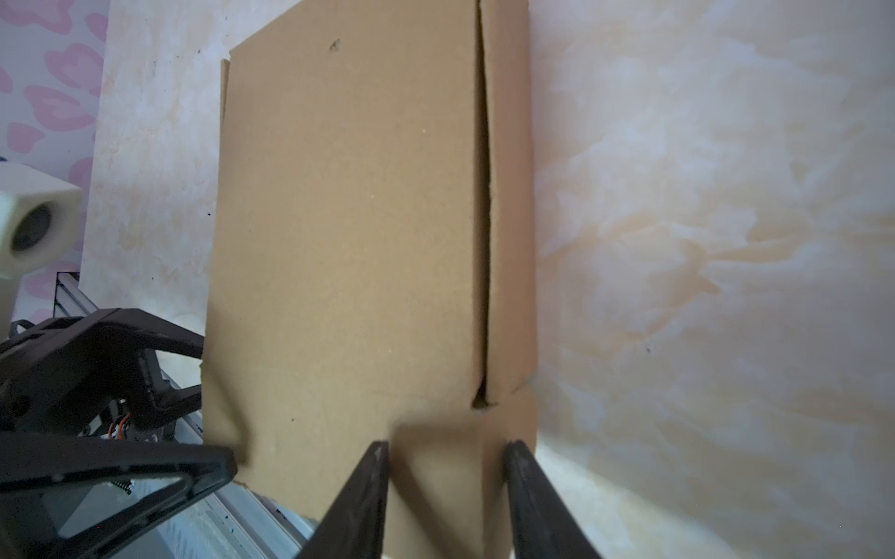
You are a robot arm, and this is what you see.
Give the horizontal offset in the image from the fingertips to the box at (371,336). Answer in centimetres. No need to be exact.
left: 2cm
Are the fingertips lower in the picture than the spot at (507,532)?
no
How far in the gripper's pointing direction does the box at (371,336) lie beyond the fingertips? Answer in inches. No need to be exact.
around 1in
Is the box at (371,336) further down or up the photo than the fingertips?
up
